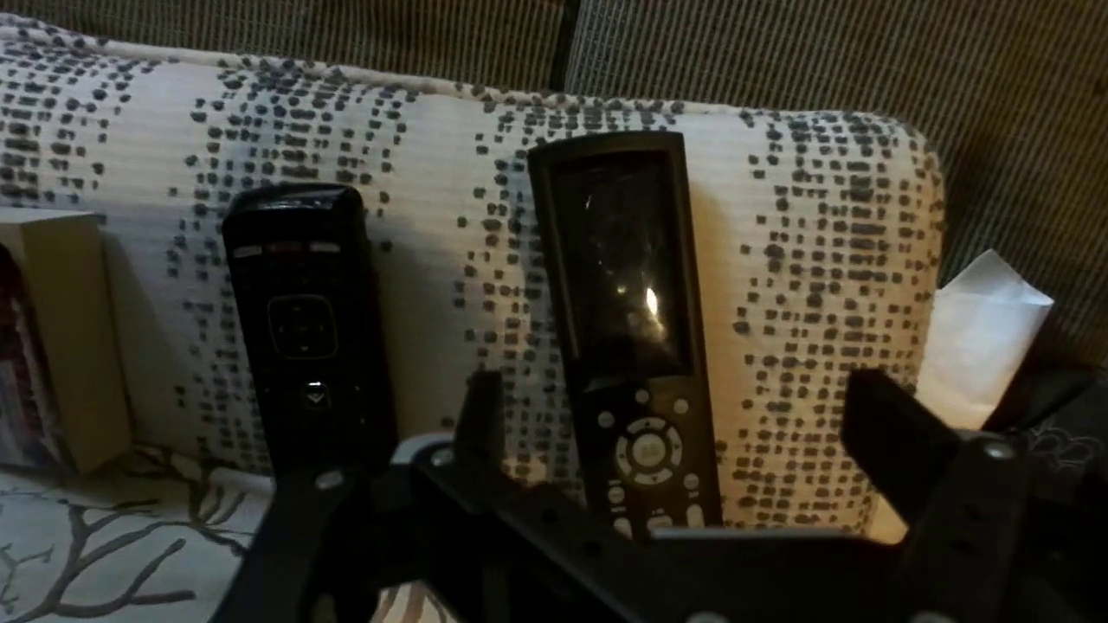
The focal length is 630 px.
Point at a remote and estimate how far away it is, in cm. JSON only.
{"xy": [609, 183], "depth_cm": 24.6}
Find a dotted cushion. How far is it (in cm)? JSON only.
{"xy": [148, 128], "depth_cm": 26.6}
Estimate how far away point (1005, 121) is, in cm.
37.1
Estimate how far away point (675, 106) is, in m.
0.30
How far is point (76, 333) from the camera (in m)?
0.26
